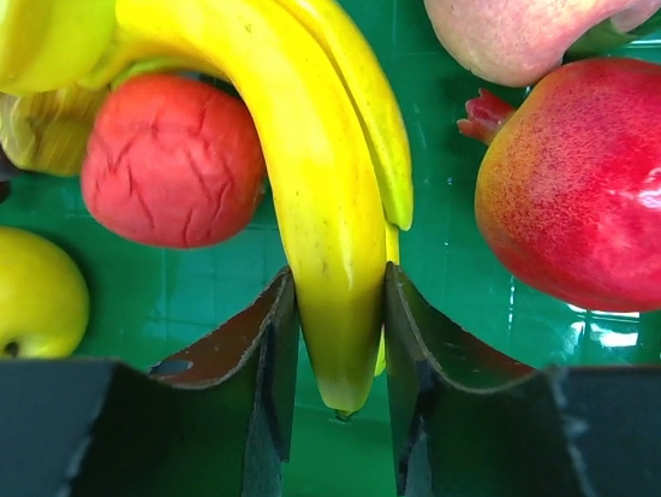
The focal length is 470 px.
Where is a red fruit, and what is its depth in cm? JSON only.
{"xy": [601, 191], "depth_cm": 11.3}
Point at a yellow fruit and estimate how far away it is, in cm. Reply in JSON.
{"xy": [22, 294], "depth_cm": 19.9}
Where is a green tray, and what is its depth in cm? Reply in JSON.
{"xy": [158, 300], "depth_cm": 23.7}
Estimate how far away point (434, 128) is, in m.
0.19
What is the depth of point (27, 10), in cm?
13.2
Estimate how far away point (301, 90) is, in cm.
12.9
